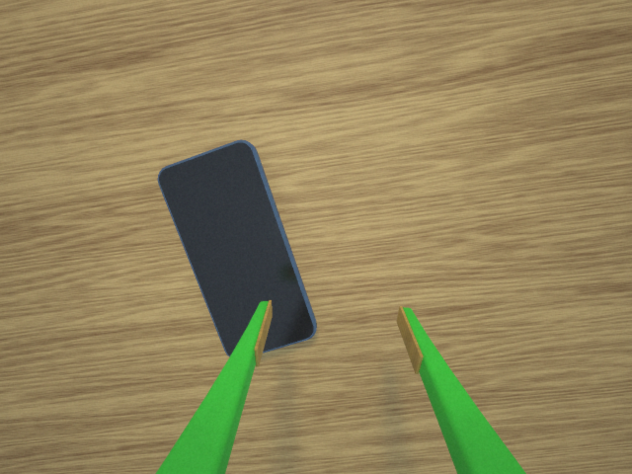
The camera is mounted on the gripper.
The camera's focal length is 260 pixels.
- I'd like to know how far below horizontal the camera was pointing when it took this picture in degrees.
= 82
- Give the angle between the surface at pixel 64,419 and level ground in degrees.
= 0
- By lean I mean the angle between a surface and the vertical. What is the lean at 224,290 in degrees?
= 90
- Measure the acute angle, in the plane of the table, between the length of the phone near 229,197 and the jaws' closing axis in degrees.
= 69
